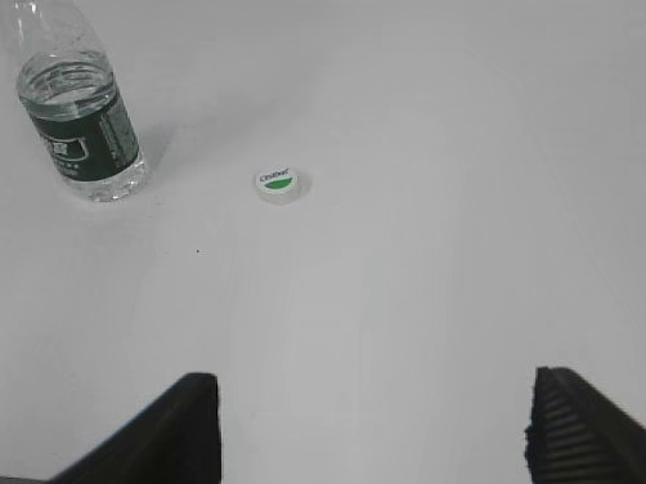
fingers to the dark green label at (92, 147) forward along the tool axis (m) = 0.322
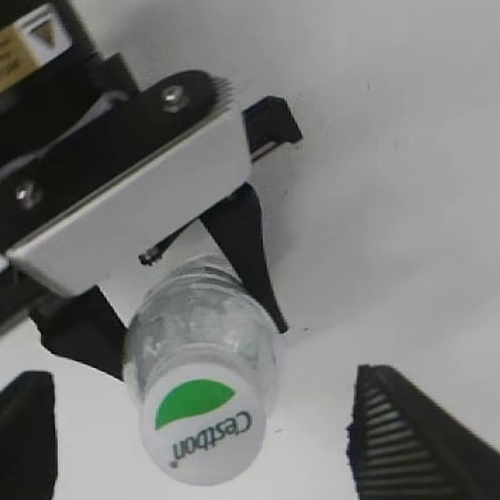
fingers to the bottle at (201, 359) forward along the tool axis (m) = 0.033
